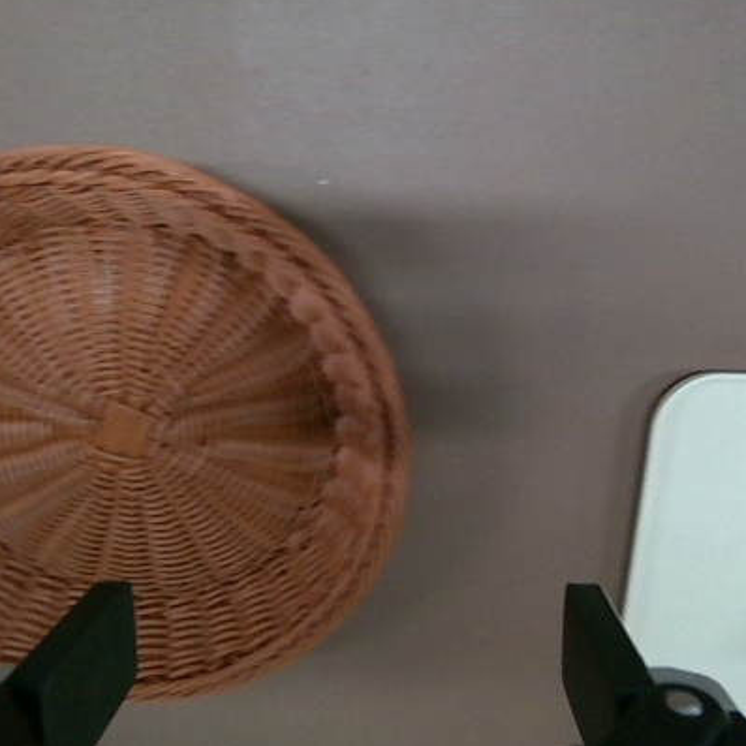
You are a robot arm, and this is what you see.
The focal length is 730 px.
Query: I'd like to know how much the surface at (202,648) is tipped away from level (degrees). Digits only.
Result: 52
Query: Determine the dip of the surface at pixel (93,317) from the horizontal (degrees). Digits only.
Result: 4
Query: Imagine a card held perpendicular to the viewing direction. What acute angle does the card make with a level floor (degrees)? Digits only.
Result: 19
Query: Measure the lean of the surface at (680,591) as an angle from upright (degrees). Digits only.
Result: 90
